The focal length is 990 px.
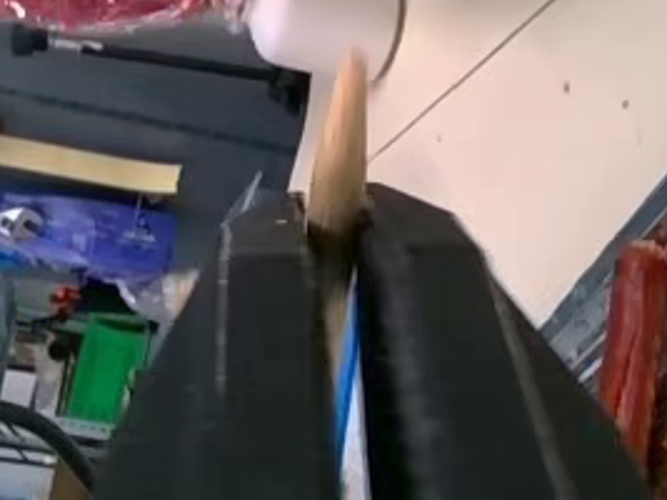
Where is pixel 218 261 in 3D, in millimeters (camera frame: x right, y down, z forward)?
(-9, 1, 80)

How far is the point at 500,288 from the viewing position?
7.7cm

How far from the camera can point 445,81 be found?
54.9 centimetres

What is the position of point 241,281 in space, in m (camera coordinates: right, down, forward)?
(-0.007, 0.002, 0.076)

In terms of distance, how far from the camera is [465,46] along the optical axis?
1.741 ft

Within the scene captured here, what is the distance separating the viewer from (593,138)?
1.242 feet

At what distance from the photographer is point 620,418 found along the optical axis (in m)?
0.29

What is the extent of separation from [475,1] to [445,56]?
0.04m

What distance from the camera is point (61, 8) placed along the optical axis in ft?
1.97

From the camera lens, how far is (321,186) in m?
0.09

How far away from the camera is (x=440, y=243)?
0.08 meters

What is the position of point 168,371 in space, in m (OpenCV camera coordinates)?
(-0.012, 0.008, 0.071)

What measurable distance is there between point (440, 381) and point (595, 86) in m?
0.34

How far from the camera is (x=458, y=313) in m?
0.07
